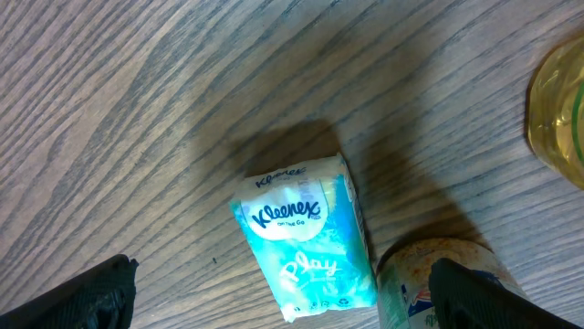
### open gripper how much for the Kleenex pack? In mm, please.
Approximately 50 mm

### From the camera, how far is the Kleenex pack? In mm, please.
Approximately 124 mm

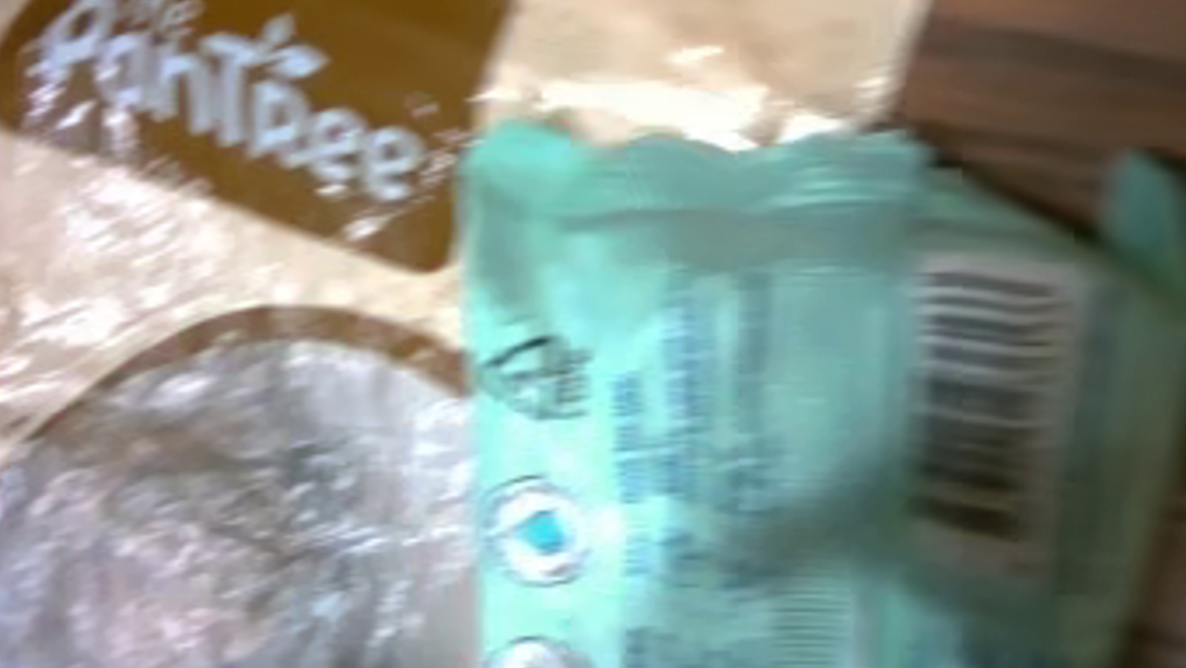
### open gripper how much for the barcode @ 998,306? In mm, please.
Approximately 14 mm

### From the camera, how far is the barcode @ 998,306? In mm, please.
Approximately 106 mm

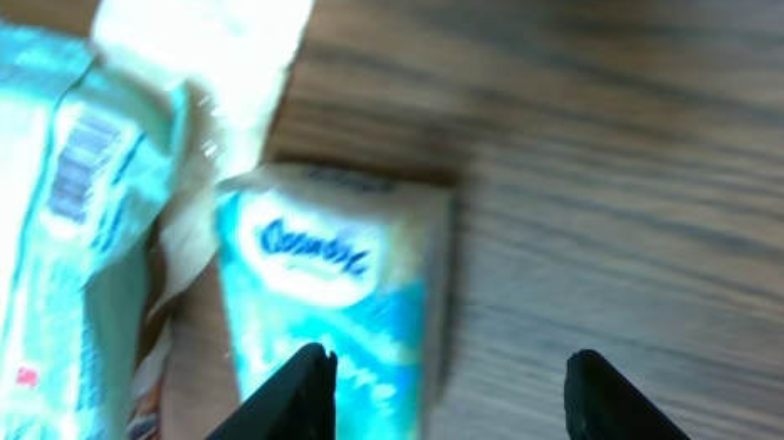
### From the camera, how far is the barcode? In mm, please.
Approximately 120 mm

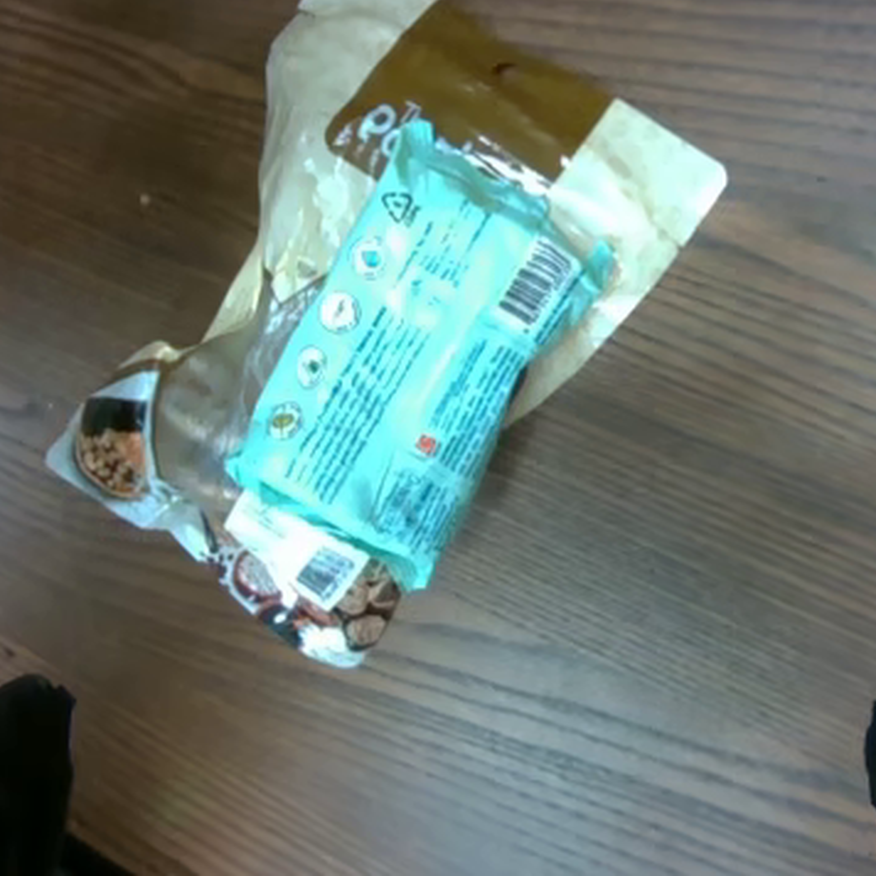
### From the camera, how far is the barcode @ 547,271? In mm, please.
Approximately 238 mm

